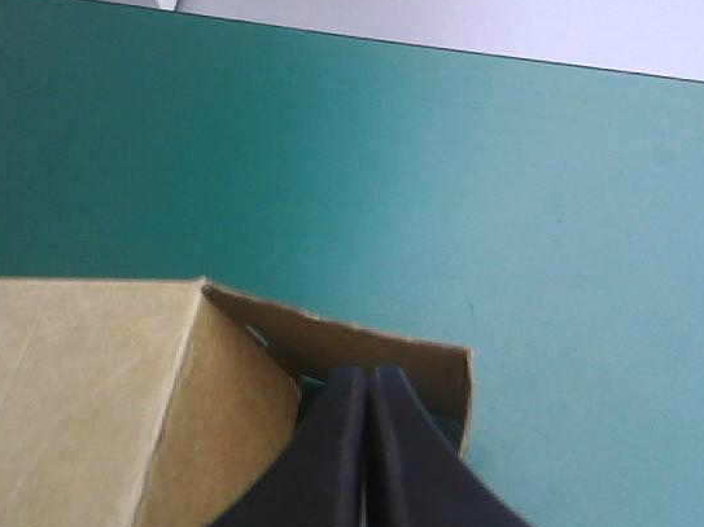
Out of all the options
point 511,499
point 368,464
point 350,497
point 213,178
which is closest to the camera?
point 350,497

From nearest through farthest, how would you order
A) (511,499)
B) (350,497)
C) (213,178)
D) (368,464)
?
(350,497) → (368,464) → (511,499) → (213,178)

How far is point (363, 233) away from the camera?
457 mm

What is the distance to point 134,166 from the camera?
0.504 metres

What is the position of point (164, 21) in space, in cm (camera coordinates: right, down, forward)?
(-16.9, -21.8, 57.4)

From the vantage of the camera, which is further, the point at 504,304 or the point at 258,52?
the point at 258,52

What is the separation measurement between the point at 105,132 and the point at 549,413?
15.63 inches

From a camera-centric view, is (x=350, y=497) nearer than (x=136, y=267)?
Yes

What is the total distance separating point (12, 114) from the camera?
54.2 centimetres

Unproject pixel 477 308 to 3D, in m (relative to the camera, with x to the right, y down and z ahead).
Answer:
(0.083, 0.030, 0.423)

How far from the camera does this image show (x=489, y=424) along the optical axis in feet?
1.281

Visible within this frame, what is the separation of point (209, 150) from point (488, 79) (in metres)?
0.229

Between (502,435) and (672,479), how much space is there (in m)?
0.095

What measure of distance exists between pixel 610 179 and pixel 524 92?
0.322 feet

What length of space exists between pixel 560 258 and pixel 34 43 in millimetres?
490

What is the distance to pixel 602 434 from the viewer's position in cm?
38.2

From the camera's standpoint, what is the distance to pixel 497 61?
516mm

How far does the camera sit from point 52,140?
1.722ft

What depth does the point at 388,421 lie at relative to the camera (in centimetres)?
9.7

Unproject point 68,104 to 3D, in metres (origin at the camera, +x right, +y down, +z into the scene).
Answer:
(-0.238, -0.134, 0.540)

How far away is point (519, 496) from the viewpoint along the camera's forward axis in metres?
0.372

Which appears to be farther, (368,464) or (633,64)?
(633,64)
